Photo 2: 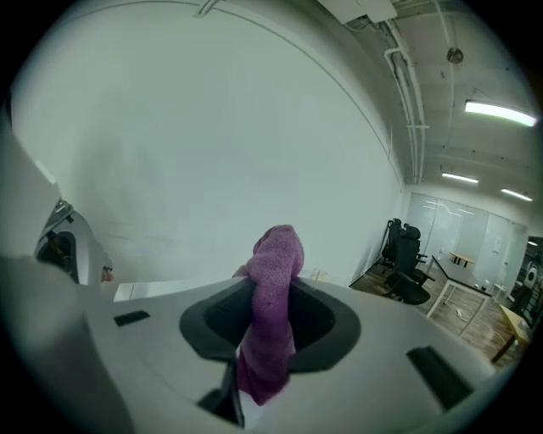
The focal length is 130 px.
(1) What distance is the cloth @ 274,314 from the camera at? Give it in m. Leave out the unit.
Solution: 0.083
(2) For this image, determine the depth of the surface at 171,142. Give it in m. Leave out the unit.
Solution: 0.324
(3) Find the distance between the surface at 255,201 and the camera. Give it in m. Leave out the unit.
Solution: 0.545
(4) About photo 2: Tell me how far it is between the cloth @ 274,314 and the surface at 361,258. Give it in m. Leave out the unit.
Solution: 2.144
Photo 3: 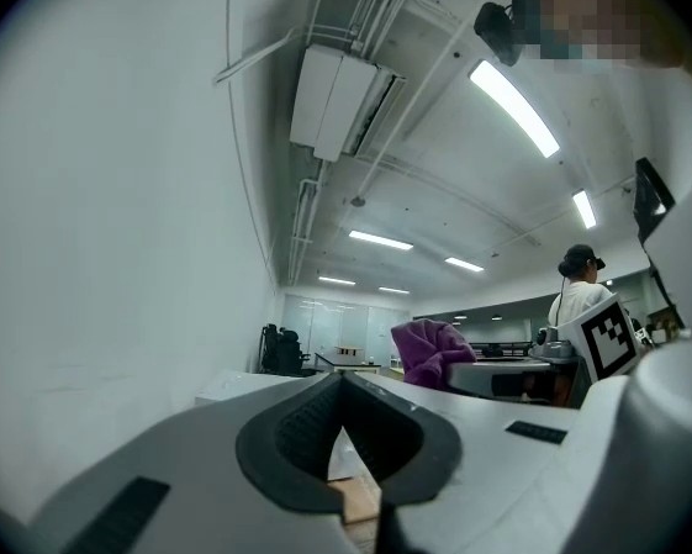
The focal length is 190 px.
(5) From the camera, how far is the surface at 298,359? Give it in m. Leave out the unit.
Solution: 2.630
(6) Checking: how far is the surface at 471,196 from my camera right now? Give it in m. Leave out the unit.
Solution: 2.640
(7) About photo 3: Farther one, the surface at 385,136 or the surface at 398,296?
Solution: surface at 398,296
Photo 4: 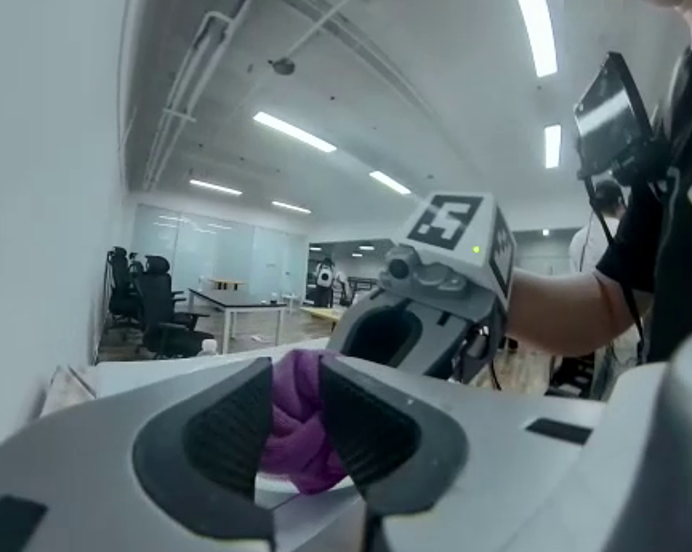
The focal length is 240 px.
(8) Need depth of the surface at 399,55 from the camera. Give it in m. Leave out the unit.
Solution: 2.010
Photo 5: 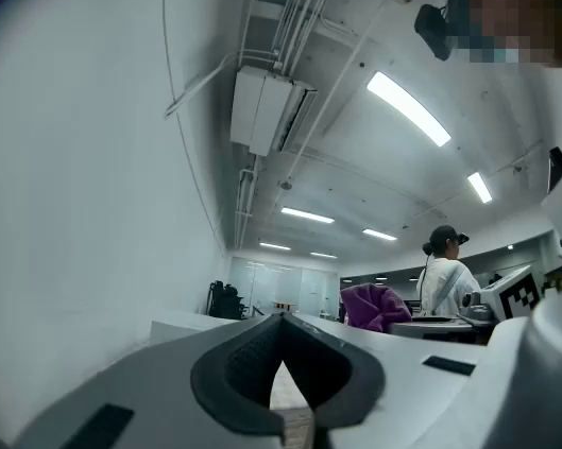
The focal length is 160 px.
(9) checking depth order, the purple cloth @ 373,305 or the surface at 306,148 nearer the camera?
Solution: purple cloth @ 373,305
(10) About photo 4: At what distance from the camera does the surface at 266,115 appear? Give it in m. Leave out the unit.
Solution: 2.203
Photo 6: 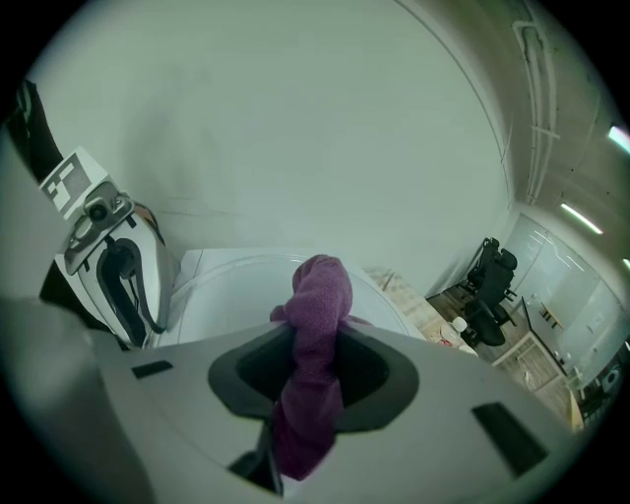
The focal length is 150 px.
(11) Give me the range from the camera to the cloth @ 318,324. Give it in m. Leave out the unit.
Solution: 0.083
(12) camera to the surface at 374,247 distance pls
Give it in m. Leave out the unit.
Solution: 0.784
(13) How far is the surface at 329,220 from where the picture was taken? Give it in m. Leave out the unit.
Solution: 0.596
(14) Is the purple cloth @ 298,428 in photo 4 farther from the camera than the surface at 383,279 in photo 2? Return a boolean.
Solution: False
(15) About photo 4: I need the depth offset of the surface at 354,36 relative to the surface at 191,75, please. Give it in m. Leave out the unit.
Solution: 0.227
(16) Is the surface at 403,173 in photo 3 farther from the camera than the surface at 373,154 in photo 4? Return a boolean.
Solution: False
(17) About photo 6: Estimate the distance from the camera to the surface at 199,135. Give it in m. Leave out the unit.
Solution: 0.292
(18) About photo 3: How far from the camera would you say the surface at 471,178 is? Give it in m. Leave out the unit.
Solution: 2.354
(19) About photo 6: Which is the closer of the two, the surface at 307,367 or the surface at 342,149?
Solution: surface at 307,367
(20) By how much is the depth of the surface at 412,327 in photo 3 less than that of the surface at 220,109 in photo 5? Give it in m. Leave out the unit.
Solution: 1.564
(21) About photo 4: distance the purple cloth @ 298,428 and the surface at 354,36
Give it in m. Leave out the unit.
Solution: 2.691
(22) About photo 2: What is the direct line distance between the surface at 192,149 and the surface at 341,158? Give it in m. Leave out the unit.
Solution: 0.926
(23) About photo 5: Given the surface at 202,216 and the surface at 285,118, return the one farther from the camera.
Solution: surface at 202,216
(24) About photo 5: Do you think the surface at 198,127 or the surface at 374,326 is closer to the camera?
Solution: surface at 374,326
